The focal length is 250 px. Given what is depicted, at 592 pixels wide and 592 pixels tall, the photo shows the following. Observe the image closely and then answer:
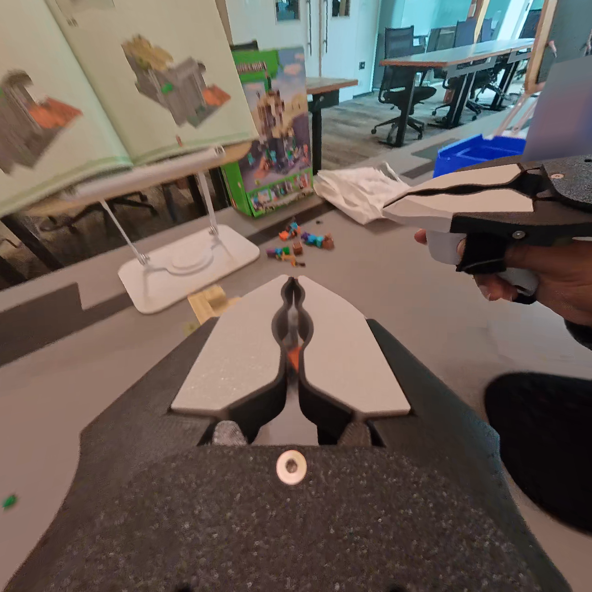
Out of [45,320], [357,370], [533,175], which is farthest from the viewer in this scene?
[45,320]

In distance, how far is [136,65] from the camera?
0.964ft

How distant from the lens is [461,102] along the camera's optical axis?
10.516 ft

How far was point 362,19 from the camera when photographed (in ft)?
14.865

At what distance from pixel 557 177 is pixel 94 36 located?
0.455 meters

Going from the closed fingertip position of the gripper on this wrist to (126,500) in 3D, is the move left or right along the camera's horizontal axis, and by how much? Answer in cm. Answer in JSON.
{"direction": "left", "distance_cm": 2.9}

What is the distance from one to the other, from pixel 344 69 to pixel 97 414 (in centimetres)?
654.7

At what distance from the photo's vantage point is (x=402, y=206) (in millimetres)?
194

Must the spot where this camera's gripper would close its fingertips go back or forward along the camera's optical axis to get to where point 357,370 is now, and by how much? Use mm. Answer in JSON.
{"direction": "back", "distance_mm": 69}

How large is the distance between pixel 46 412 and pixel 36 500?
93 mm

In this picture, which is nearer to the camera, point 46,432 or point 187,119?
point 46,432

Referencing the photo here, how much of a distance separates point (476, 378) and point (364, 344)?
0.903 feet

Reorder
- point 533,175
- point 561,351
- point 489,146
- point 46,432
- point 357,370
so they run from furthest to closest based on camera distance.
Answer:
point 489,146, point 561,351, point 46,432, point 533,175, point 357,370

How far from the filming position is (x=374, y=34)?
480.4 centimetres

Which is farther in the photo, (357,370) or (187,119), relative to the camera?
(187,119)

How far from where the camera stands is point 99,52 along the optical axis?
10.96 inches

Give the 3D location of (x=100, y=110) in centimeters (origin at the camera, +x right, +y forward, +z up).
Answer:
(-22.6, 28.6, 21.3)

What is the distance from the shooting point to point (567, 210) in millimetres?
142

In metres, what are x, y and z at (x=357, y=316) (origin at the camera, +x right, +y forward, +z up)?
(0.024, 0.097, -0.008)

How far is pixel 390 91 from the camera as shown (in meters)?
3.017

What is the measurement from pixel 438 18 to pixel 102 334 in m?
7.459

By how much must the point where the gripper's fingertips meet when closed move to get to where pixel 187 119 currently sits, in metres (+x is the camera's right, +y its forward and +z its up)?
(-0.144, 0.187, 0.226)

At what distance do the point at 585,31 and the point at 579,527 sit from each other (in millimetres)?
1206

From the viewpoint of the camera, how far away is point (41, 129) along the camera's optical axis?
25.6cm

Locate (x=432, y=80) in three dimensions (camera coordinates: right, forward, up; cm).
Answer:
(206.1, 376.0, 326.1)

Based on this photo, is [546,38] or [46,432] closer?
[46,432]

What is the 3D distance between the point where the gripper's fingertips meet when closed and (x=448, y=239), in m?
0.134
